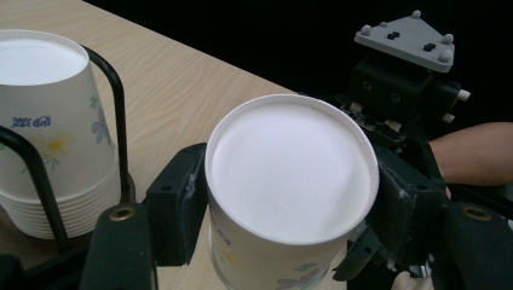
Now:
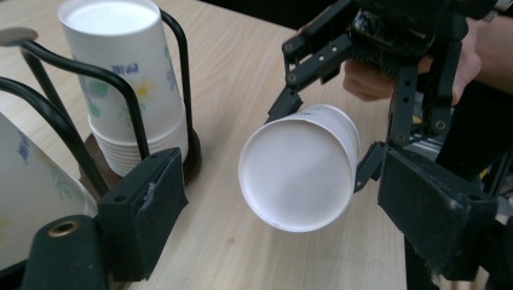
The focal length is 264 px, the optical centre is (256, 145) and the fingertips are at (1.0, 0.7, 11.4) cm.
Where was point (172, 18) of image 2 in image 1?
[108, 64]
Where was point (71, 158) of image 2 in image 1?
out of view
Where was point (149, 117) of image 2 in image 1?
[64, 174]
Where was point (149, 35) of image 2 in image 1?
[71, 85]
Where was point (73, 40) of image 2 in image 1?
out of view
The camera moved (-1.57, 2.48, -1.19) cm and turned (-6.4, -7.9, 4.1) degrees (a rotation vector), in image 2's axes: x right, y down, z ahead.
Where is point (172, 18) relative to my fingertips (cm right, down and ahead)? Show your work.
In image 1: (108, 64)
Lens distortion: small
Corrected for the turn = (108, 64) rotated by (6.4, 7.9, -4.1) degrees = (142, 47)
Shift in x = 142 - 172 = -30 px
Pixels from centre = 142 - 256 = -114 px
Depth = (focal length * move right - pixels from centre * move ahead) / shift = (264 * (-1.57) - (-114) * (-1.19)) / (-30) = (-414.48 - 135.66) / (-30) = -550.14 / (-30) = 18.3 cm
Right of the camera = (x - centre x) * depth / focal length = (172 - 256) * 18.3 / 264 = -5.8 cm
Down from the camera = (y - centre y) * depth / focal length = (18 - 145) * 18.3 / 264 = -8.8 cm
From the fingertips = (right, down, depth) - fingertips = (-5.8, -8.8, 18.3) - (1.0, 0.7, 11.4) = (-6.8, -9.5, 6.9) cm
Between the fingers? no
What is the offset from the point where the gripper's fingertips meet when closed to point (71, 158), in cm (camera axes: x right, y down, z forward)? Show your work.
In image 1: out of view, so can't triangulate
Depth by eye: about 24.5 cm
Right of the camera: about -17.4 cm
Down from the camera: about 1.3 cm
From the fingertips = (right, down, depth) - fingertips = (-17.4, 1.3, 24.5) - (1.0, 0.7, 11.4) = (-18.4, 0.6, 13.1) cm
Between the fingers? no
